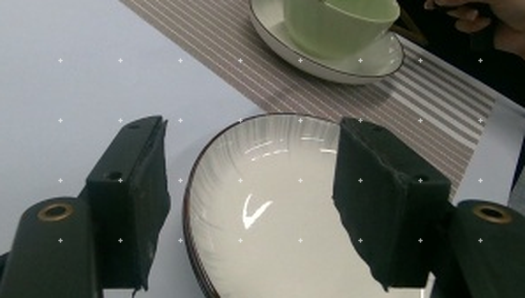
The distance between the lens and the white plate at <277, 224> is 24.8 centimeters.
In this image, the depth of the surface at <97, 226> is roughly 7.5 centimeters.
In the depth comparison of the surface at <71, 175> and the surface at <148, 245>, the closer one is the surface at <148, 245>.
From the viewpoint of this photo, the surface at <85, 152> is 24.6 centimeters away.
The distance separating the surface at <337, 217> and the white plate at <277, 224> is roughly 4.8 centimeters.
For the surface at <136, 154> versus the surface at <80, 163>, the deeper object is the surface at <80, 163>.
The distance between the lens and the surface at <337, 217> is 27.1 centimeters.
